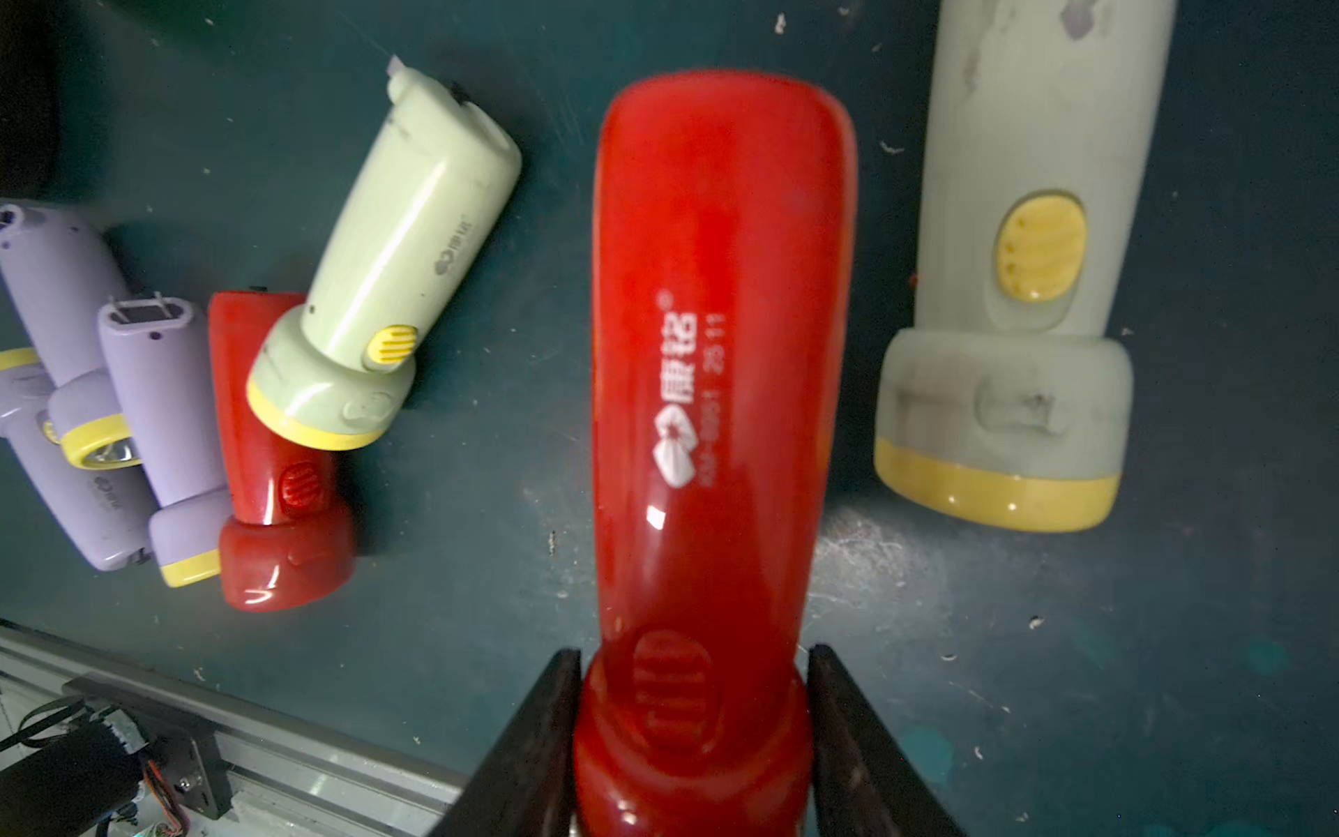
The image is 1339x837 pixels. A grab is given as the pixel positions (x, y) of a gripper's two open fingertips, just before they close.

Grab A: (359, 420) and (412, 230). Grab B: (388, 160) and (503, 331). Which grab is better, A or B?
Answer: B

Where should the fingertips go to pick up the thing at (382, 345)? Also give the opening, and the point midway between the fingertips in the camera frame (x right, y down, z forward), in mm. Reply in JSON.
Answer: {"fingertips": [[320, 244], [455, 414]], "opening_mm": 83, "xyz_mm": [-112, -28, 175]}

